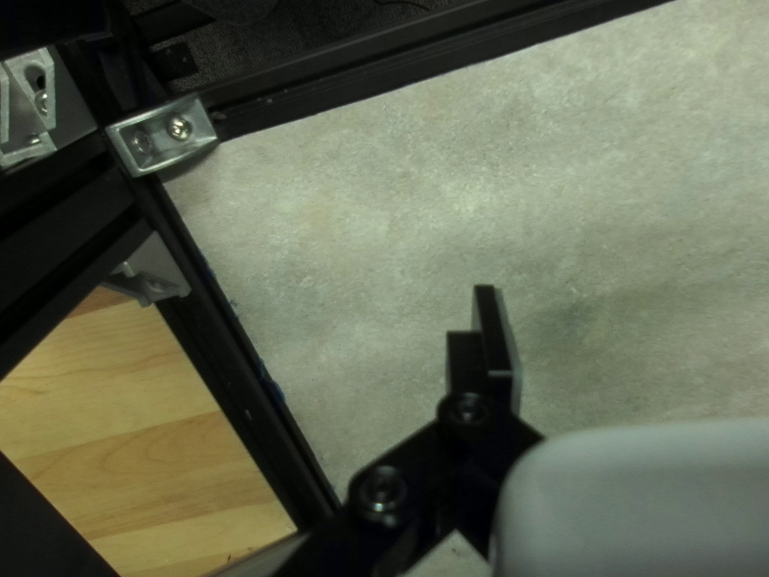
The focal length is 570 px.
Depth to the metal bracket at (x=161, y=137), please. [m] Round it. approx. 0.21 metres
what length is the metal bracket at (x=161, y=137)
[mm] approx. 34 millimetres
